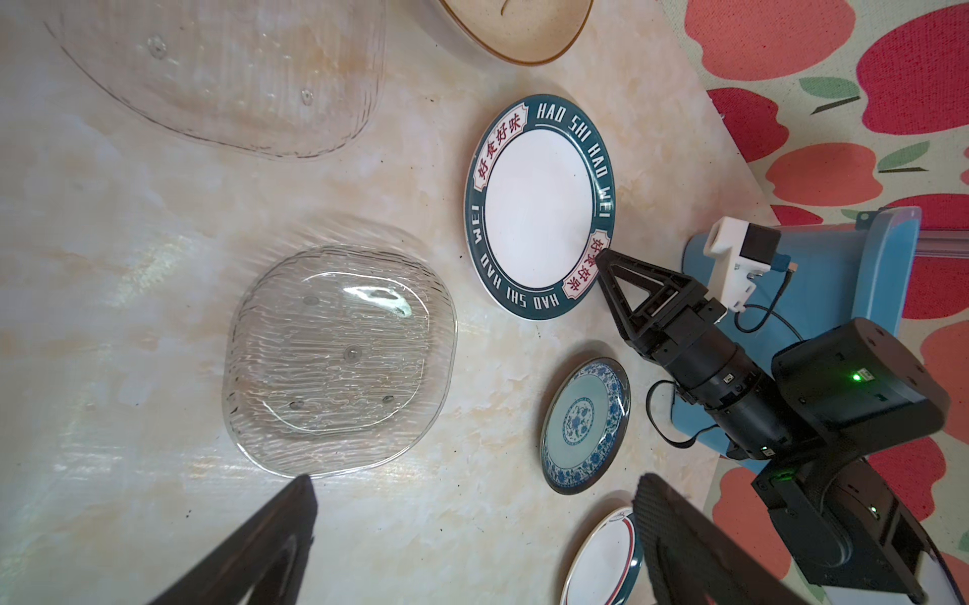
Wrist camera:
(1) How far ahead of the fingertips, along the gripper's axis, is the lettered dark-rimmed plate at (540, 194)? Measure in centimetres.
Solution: 25.6 centimetres.
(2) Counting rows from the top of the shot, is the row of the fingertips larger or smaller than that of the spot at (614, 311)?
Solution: Larger.
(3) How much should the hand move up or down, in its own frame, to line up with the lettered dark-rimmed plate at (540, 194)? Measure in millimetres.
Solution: Up 27 millimetres.
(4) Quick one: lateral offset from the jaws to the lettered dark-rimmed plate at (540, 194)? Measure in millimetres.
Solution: Right 62 millimetres.
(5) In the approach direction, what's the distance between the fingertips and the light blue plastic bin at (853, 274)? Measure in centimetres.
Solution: 23.8 centimetres.
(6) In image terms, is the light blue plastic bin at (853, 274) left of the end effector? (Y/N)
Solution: N.
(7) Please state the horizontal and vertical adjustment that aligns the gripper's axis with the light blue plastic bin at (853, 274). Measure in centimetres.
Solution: Right 37.0 centimetres and down 4.2 centimetres.
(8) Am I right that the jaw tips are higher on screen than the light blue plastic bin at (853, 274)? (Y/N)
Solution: N.
